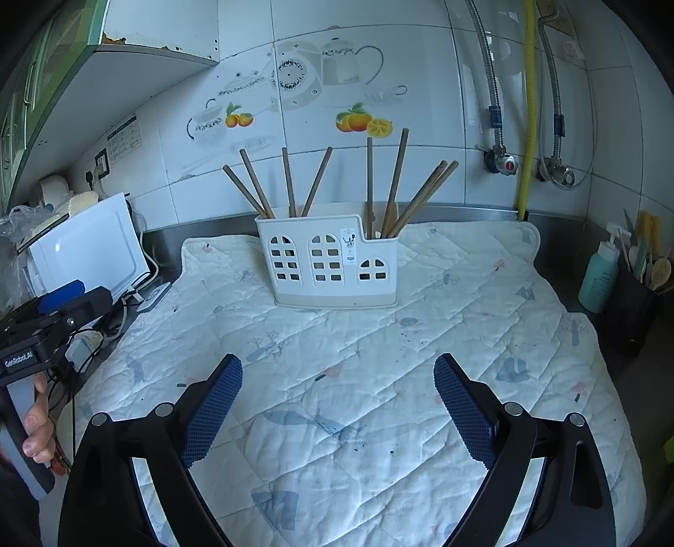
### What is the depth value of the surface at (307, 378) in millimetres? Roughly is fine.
279

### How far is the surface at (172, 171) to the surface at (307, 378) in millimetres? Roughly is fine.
571

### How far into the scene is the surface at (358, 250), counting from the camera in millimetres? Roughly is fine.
335

